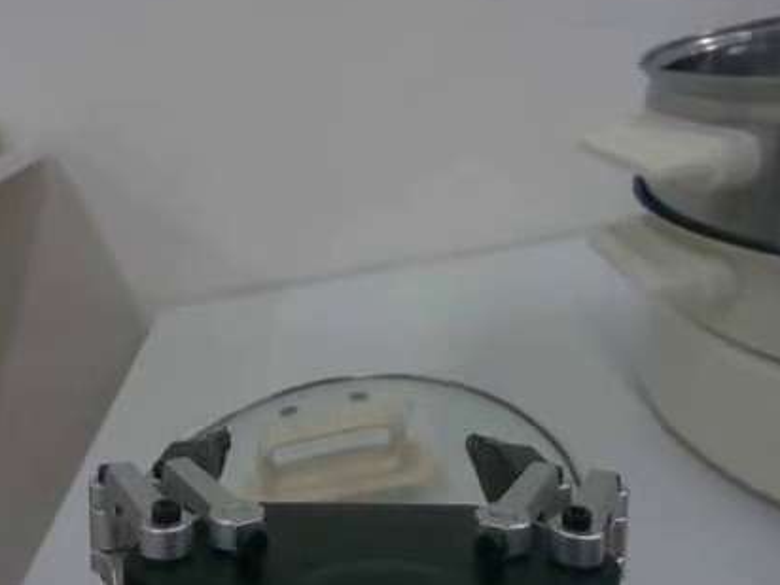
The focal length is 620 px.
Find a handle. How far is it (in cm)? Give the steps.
Location: (703, 158)
Edges: (584, 136), (758, 167)
Size in the image = √((758 - 584)² + (167 - 136)²) = 177 px
Physical size ≈ 8.0 cm
Distance = focal length · physical size / size in the image = 620 · 8.0 / 177 = 28.0 cm
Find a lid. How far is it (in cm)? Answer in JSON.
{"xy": [351, 438], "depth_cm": 35.9}
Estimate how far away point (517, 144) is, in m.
0.651
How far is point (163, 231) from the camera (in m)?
0.681
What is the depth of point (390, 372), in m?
0.506
